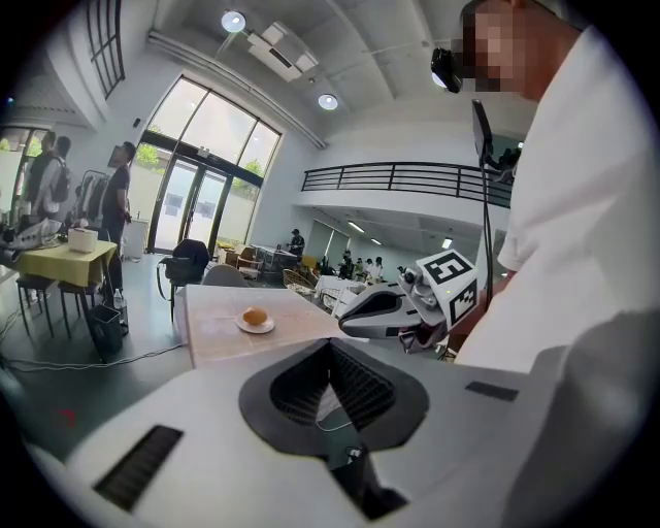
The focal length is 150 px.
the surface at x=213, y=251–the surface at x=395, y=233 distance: 5.84 meters
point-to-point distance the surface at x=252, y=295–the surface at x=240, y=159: 4.51 meters
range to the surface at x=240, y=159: 3.48 meters
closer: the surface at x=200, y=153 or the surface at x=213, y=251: the surface at x=200, y=153
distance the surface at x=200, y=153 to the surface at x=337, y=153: 3.89 meters
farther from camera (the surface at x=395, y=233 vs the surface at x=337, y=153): the surface at x=395, y=233
